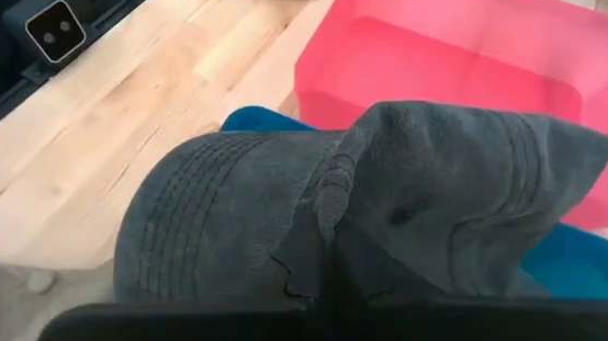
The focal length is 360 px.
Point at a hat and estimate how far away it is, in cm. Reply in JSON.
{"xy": [453, 181], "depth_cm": 12.8}
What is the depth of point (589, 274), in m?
0.194
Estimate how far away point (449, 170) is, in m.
0.126
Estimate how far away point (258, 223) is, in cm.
12.1
